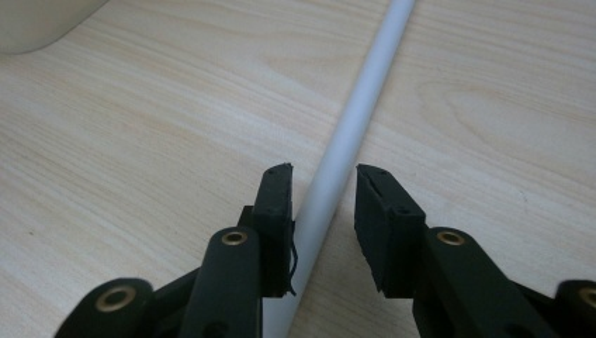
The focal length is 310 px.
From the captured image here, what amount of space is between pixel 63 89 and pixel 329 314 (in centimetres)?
16.6

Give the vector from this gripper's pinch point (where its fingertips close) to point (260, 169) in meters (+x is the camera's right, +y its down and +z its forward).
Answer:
(-0.024, -0.006, 0.017)

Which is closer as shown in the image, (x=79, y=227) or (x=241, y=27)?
(x=79, y=227)

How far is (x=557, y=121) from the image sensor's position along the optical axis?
0.13m

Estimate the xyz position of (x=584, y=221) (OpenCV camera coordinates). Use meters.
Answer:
(0.107, 0.020, 0.113)

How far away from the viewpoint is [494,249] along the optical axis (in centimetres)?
11.0

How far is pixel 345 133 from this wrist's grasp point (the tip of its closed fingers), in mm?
29

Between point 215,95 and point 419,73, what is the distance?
100 mm

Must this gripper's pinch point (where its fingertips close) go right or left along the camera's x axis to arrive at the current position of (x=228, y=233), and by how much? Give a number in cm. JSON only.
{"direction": "left", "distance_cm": 2.4}

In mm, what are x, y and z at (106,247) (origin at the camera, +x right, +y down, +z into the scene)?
(-73, 30, 117)

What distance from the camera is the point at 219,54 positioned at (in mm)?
161

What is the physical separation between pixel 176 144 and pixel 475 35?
16.0 cm

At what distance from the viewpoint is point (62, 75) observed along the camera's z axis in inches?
6.24

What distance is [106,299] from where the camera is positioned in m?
0.05

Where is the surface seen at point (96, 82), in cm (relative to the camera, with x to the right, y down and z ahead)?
(-10.3, -4.4, 15.5)

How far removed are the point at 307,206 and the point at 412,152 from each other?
5.8cm

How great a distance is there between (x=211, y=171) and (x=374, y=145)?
7.0cm

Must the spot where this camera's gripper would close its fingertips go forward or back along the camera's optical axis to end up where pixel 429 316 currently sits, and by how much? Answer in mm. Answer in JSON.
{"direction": "back", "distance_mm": 48}

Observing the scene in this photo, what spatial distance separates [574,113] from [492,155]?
0.05m

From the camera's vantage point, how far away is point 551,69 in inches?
5.77

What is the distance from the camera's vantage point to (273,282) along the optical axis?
0.241 ft

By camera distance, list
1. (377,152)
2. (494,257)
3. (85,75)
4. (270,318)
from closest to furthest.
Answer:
(270,318) < (494,257) < (377,152) < (85,75)

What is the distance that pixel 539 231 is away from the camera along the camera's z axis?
0.11 metres

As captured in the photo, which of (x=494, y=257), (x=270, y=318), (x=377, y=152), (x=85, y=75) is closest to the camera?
(x=270, y=318)

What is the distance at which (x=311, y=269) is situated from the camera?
0.348ft

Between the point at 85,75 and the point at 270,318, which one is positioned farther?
the point at 85,75

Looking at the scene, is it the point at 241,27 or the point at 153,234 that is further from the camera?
the point at 241,27
